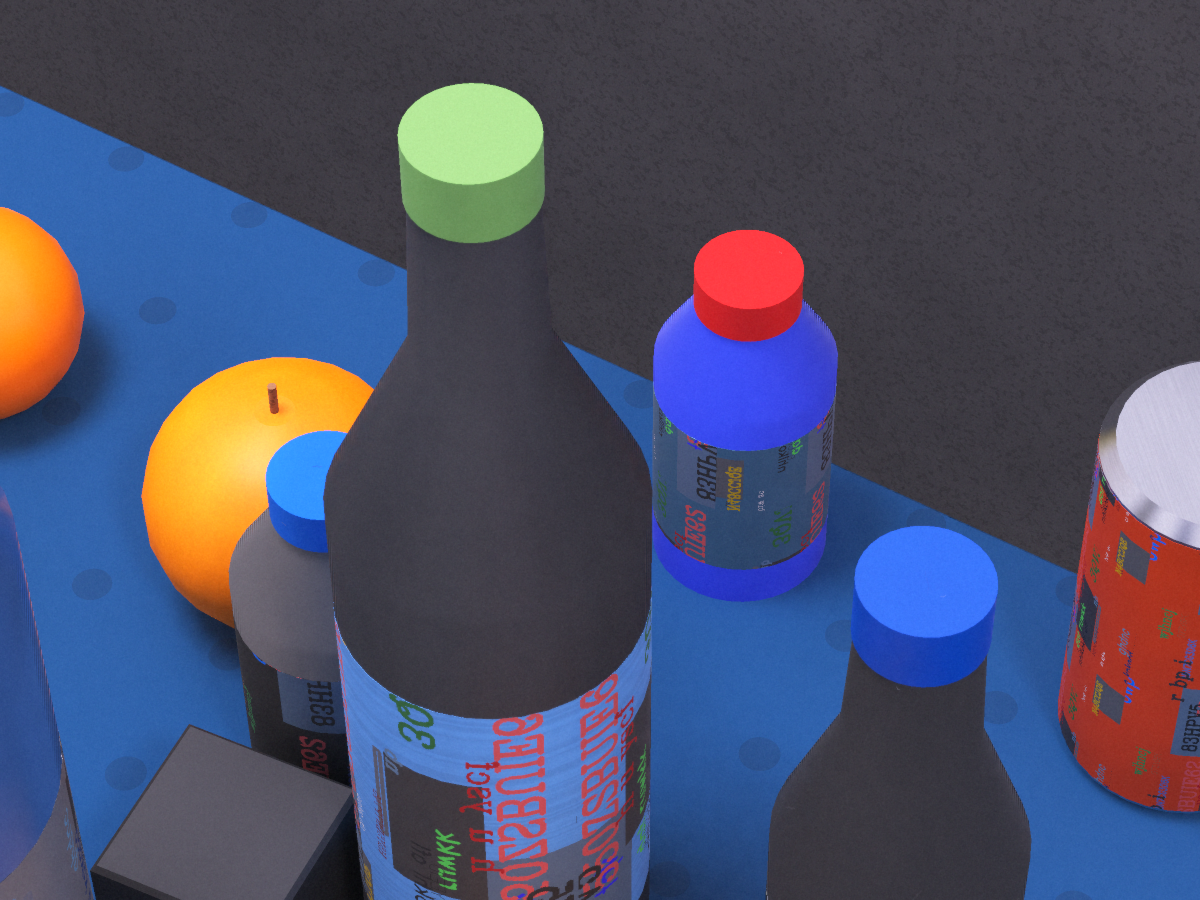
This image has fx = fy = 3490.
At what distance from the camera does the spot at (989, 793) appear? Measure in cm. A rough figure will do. 77
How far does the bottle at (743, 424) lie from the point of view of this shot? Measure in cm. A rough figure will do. 96
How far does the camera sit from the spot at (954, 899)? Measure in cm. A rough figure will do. 78
